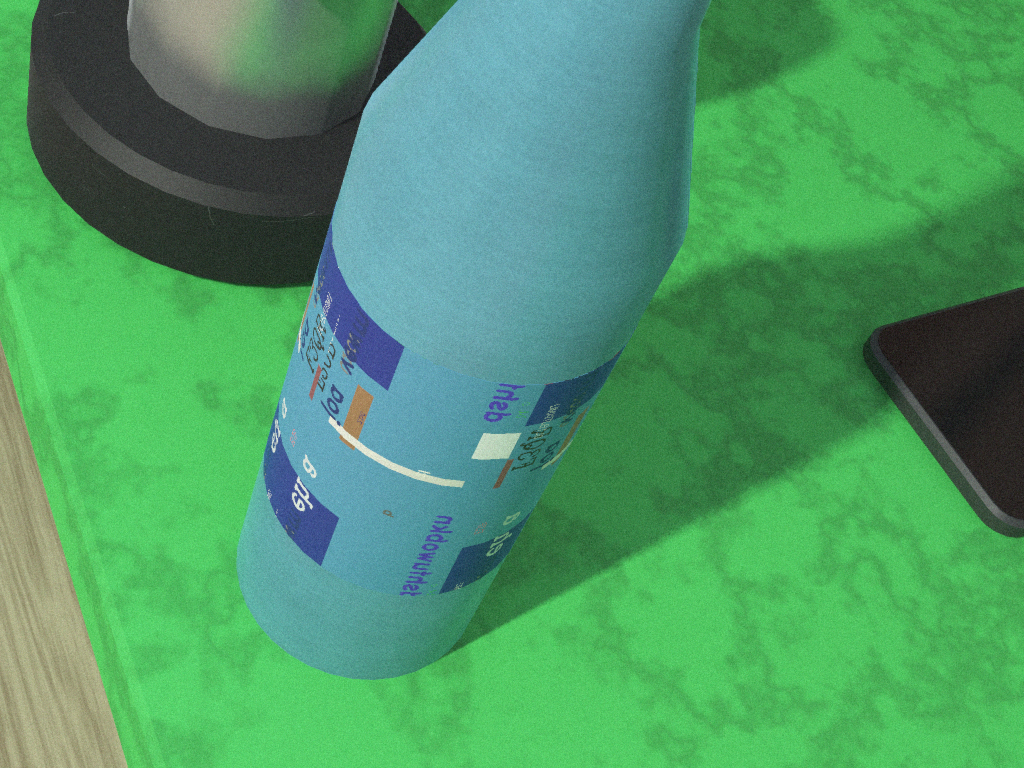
[INFO] the point at column 321, row 373 camera distance: 0.275 m.
[INFO] estimated depth of the point at column 212, row 165: 0.377 m.
[INFO] estimated 3D distance, the point at column 253, row 118 to the point at column 212, row 165: 0.017 m.
